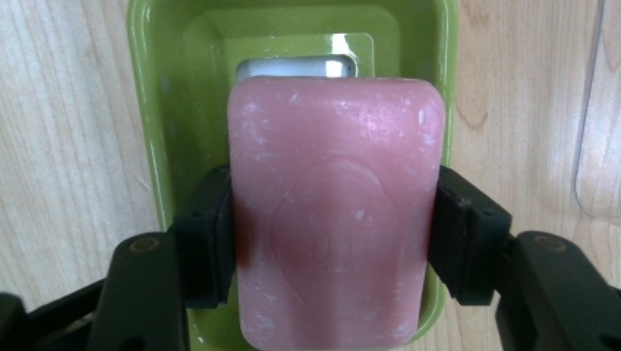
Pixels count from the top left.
How far away does the soap bar located at (333, 220) sit from the point where this was shot? No need to be exact. 7 cm
How far away does point (466, 82) sit from the point where this was shot? No need to be exact. 14 cm
How far away does point (155, 146) sit from the point where this was shot? No need to be exact. 9 cm
How far away does point (46, 145) sit from the point where this was shot? No need to be exact. 12 cm
How far away does point (349, 125) sit from the point where this was shot? No need to be exact. 6 cm
How far away does point (114, 108) sit from the point where this was shot? No need to be exact. 12 cm
